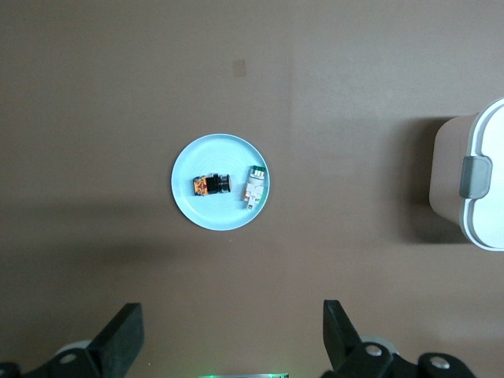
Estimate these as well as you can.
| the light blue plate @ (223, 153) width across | 0.183 m. |
